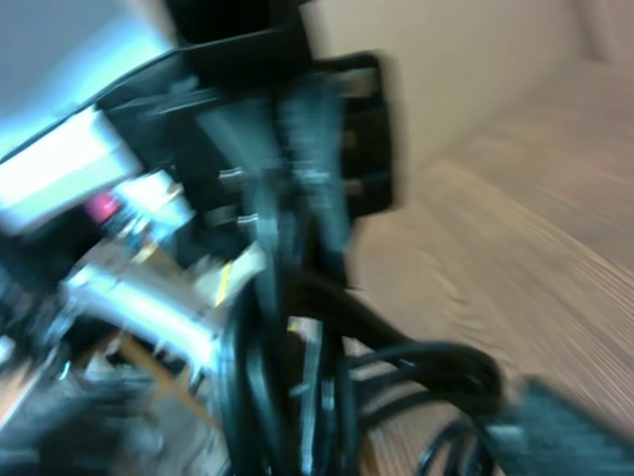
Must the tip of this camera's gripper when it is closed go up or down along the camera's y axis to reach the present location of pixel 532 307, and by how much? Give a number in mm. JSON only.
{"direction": "down", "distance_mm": 48}

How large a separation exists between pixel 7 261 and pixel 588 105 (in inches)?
36.27

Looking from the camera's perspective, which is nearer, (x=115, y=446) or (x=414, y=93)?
(x=115, y=446)

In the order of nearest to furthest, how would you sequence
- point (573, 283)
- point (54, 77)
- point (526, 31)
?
point (573, 283)
point (526, 31)
point (54, 77)

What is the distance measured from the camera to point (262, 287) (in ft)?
0.369

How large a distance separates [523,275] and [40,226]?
545 millimetres

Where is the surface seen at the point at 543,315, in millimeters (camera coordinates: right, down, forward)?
(259, 88, 480)

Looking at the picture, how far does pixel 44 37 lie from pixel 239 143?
3.872 m

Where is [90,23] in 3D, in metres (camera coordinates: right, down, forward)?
(-1.649, -1.566, 3.153)

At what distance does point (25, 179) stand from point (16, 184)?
0.58 inches

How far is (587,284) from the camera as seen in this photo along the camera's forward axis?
0.477 meters

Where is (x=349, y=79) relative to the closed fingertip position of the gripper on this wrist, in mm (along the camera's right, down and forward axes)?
(10, -97, 74)

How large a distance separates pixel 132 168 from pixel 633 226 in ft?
1.804

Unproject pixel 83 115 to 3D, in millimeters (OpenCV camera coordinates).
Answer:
(-159, -83, 296)

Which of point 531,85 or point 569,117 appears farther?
point 531,85

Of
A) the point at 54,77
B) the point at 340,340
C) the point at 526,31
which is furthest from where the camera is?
the point at 54,77

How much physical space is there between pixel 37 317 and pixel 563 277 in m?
1.812

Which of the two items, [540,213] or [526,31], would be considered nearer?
[540,213]

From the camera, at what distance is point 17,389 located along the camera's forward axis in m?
1.491

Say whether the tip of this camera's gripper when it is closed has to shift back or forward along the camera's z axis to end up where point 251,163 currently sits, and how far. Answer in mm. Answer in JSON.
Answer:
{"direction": "forward", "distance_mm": 43}

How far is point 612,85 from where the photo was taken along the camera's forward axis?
2.572 feet

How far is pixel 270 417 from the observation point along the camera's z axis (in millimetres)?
107

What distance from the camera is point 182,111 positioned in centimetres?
16.7

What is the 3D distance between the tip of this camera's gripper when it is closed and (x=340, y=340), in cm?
3.2

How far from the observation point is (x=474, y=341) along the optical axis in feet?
1.670

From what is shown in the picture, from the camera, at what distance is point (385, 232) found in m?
0.852

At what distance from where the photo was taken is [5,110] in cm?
332.7
